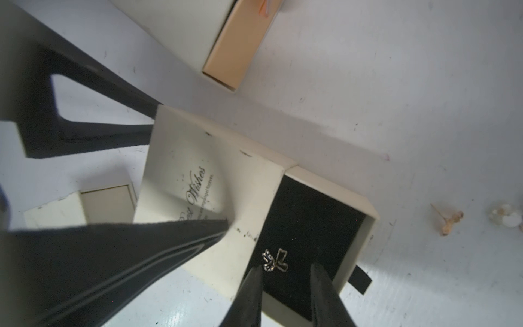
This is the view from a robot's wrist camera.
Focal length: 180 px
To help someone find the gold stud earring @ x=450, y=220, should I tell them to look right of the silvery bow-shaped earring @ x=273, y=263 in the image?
yes
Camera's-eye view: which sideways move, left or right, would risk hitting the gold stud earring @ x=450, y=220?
right
